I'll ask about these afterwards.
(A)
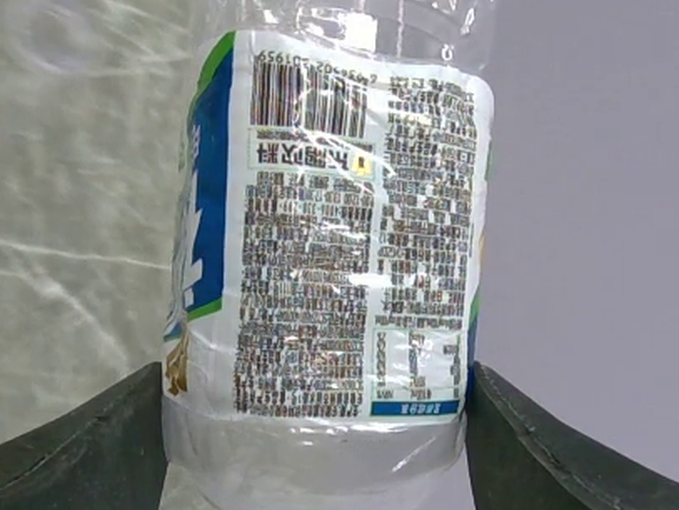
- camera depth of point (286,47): 12.0 centimeters
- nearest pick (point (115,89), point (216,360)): point (216,360)
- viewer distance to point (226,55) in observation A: 12.0 centimeters
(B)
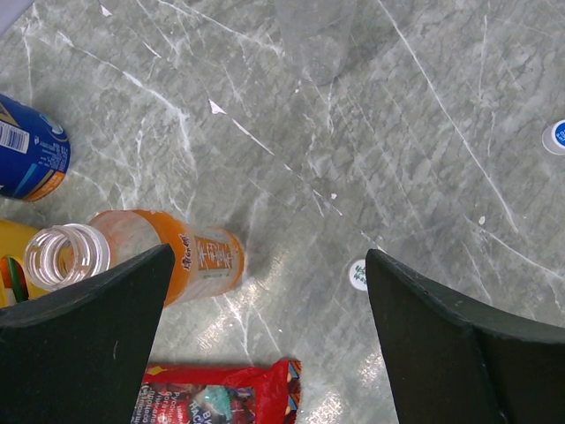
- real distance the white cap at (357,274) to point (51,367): 28.3 centimeters
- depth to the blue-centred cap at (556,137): 31.6 centimeters
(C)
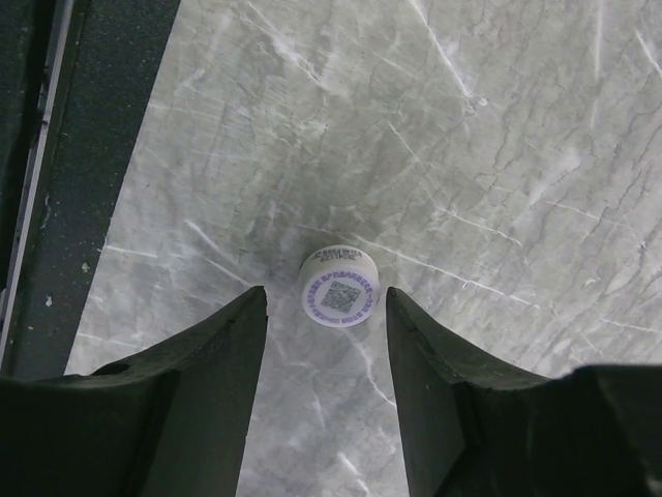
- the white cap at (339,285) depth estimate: 14.5 centimeters
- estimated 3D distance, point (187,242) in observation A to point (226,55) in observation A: 3.5 centimeters
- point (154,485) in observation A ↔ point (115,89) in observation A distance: 44.5 centimeters
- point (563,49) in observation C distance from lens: 12.1 centimeters
